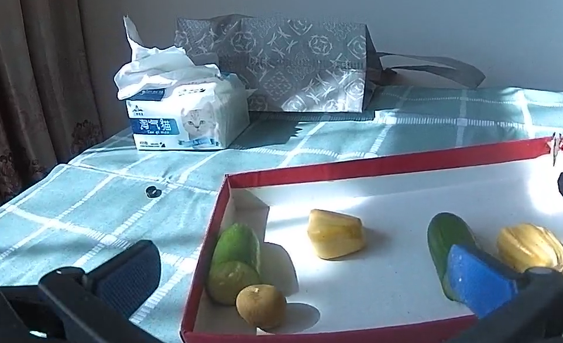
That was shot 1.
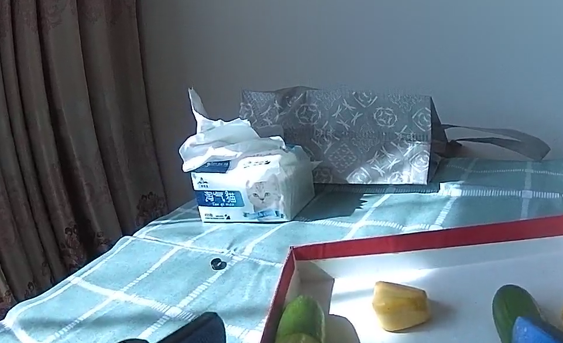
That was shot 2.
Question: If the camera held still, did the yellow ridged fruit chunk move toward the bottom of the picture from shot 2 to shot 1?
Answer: no

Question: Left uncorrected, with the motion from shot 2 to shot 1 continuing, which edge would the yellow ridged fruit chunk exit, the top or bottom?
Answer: top

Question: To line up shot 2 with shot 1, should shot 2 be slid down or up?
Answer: up

